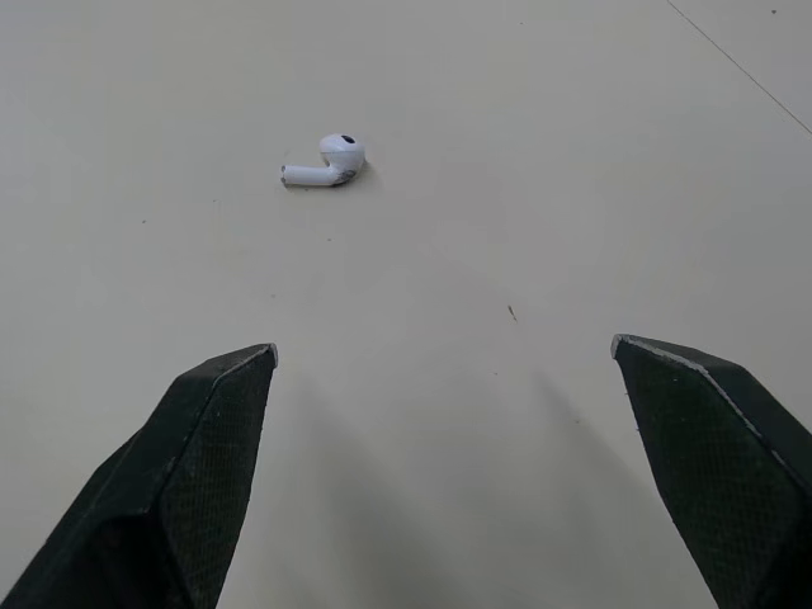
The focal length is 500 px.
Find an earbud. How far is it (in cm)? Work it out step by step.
Pixel: (343, 157)
Edges: (296, 187), (360, 143)
Apparent size = sqrt((360 - 296)^2 + (187 - 143)^2) = 78 px
Physical size: about 2.7 cm
Distance from the camera = focal length * physical size / apparent size = 500 * 2.7 / 78 = 17.3 cm
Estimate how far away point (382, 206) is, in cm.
17.1
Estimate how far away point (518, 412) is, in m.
0.14
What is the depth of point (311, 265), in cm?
15.9
